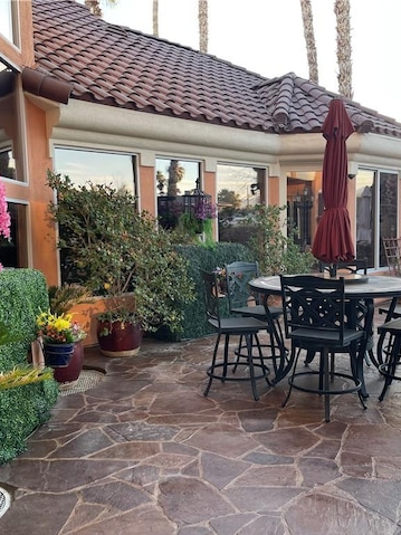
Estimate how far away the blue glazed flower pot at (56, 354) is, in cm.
475.0
